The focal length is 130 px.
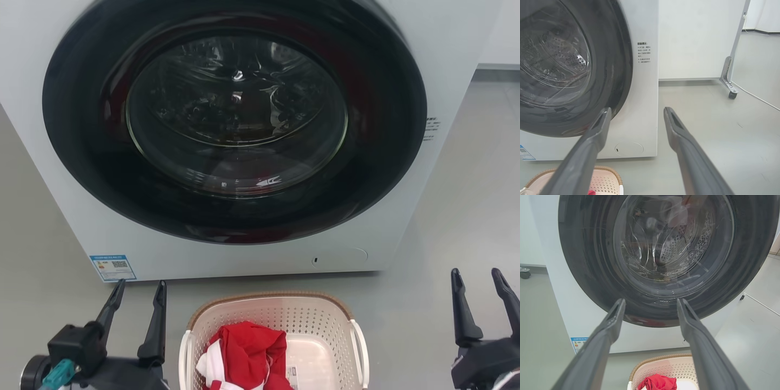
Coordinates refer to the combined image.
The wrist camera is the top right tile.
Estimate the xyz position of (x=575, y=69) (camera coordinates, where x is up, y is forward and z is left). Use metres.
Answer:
(0.078, 0.363, 0.204)

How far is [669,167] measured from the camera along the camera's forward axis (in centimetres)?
52.5

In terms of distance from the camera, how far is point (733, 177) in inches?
18.97

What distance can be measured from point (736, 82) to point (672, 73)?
20.71 inches

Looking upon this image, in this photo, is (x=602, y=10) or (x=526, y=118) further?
(x=526, y=118)

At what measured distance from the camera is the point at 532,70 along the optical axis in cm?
36.5

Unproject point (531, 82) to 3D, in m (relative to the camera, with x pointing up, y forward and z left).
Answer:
(0.045, 0.379, 0.354)

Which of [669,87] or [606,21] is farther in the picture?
[669,87]

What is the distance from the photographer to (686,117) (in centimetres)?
78.3

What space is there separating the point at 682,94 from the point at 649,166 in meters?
0.604

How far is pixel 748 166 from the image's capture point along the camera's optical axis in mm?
516

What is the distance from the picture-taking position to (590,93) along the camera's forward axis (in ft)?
1.151

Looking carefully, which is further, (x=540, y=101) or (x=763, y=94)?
(x=763, y=94)

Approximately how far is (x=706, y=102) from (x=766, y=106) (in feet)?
1.115

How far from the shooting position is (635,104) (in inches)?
15.40

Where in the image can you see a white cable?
(763, 101)

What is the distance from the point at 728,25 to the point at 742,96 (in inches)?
18.07

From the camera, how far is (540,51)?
0.341 metres
